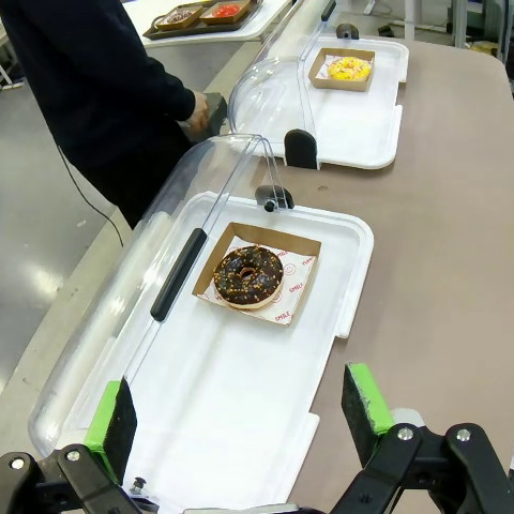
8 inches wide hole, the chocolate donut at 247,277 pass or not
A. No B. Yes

B

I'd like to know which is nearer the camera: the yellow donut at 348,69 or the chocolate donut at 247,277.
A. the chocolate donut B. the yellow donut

A

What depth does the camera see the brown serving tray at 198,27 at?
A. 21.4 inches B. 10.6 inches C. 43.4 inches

C

